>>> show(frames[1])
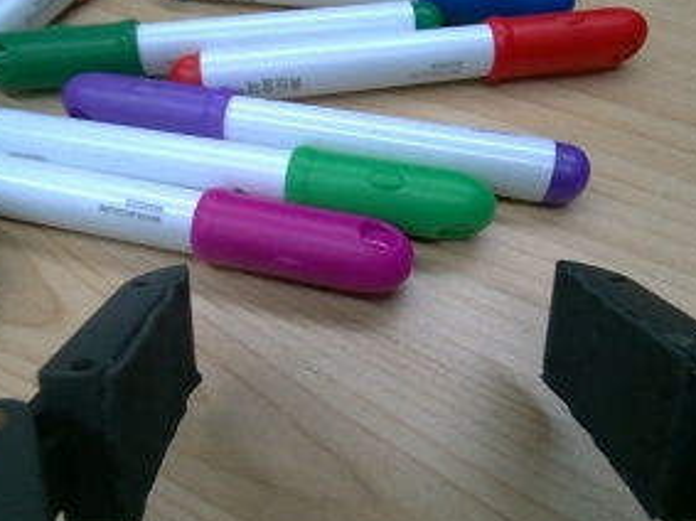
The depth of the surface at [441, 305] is 12 cm.
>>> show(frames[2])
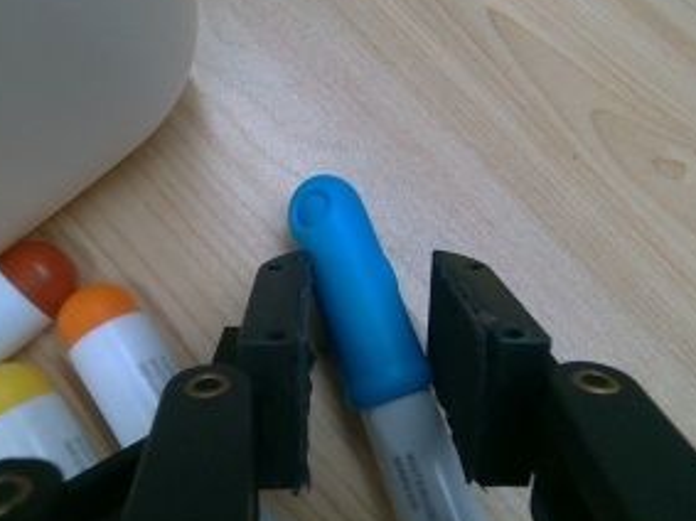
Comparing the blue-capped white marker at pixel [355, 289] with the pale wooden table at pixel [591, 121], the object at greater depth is the pale wooden table.
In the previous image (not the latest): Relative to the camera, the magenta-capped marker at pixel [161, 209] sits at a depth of 12 cm.
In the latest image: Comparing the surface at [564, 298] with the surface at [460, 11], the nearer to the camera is the surface at [564, 298].
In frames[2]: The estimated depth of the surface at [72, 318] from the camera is 10 cm.
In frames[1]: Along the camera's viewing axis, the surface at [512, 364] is 12 cm out.
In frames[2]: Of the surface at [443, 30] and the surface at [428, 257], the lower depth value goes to the surface at [428, 257].
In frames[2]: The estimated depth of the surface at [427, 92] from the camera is 13 cm.
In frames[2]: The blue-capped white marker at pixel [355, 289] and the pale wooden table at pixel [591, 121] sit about 9 cm from each other.
